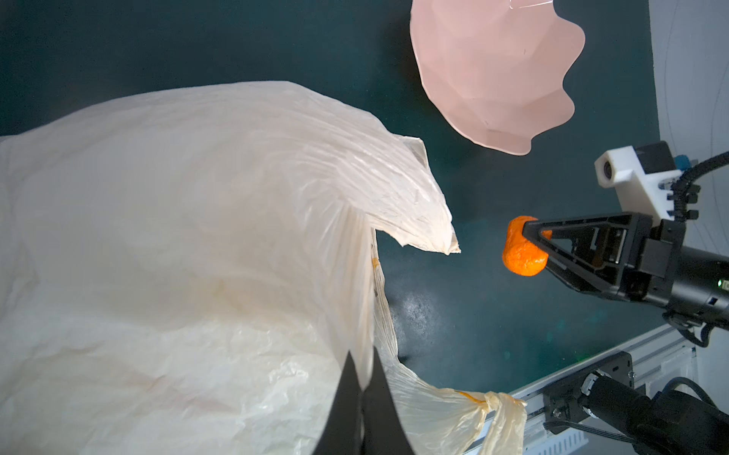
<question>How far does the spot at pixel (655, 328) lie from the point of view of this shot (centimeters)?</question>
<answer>47.4 cm</answer>
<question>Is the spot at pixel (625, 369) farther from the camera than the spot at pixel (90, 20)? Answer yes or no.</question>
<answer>yes</answer>
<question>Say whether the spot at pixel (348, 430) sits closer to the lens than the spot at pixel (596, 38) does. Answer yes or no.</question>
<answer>yes</answer>
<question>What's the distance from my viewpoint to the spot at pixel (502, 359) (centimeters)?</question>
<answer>37.6 cm</answer>
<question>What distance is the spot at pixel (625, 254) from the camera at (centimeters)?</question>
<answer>20.7 cm</answer>
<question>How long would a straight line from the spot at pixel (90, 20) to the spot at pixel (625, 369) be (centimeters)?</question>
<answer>82.7 cm</answer>
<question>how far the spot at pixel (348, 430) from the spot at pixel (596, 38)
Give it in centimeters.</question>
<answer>62.0 cm</answer>
